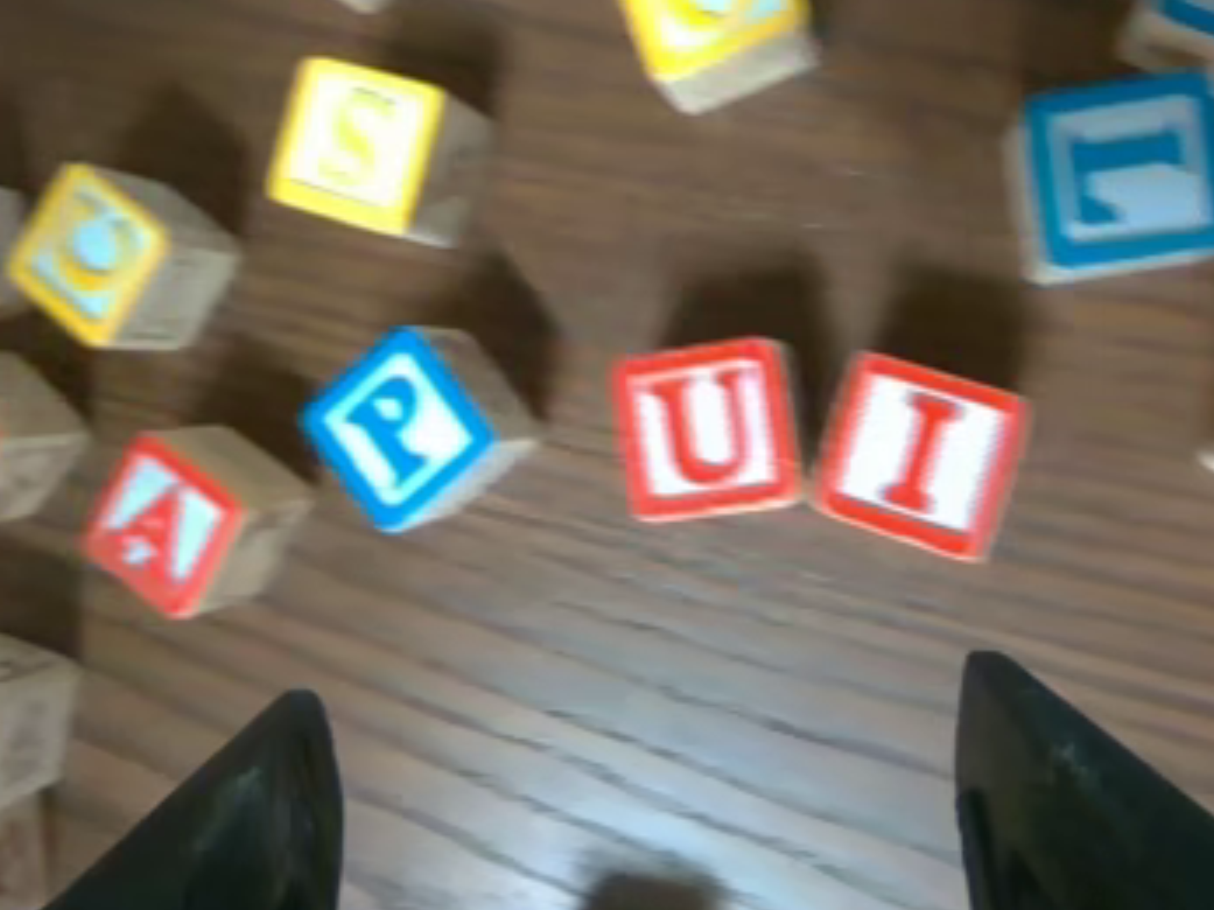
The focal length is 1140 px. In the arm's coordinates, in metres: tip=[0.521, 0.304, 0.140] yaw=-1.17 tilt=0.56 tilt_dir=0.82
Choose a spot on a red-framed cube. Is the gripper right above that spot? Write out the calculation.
Red-framed cube: at (925, 428)
Going straight down, the gripper lands at: (789, 582)
Error right in the image ≈ 0.027 m
Error up in the image ≈ 0.030 m
Image right, in the arm's axes = (cos(yaw), sin(yaw)) = (cos(-1.17), sin(-1.17)) = (0.390, -0.921)
Image up, in the arm's axes = (-sin(yaw), cos(yaw)) = (0.921, 0.390)
Move = error right × image right + error up × image up = 0.027 × (0.390, -0.921) + 0.030 × (0.921, 0.390) = (0.038, -0.013) m
New position = tip + move = (0.521, 0.304) + (0.038, -0.013) = (0.559, 0.291) m
Distance to move = √(0.038² + (-0.013)²) = 0.040 m
Lined up (within 0.02 m)? 0.040 ≥ 0.02, so no
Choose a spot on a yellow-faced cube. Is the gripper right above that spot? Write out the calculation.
Yellow-faced cube: at (383, 145)
Going straight down, the gripper lands at: (789, 582)
Error right in the image ≈ -0.074 m
Error up in the image ≈ 0.086 m
Image right, in the arm's axes = (cos(yaw), sin(yaw)) = (cos(-1.17), sin(-1.17)) = (0.390, -0.921)
Image up, in the arm's axes = (-sin(yaw), cos(yaw)) = (0.921, 0.390)
Move = error right × image right + error up × image up = -0.074 × (0.390, -0.921) + 0.086 × (0.921, 0.390) = (0.050, 0.102) m
New position = tip + move = (0.521, 0.304) + (0.050, 0.102) = (0.571, 0.406) m
Distance to move = √(0.050² + 0.102²) = 0.114 m
Lined up (within 0.02 m)? 0.114 ≥ 0.02, so no
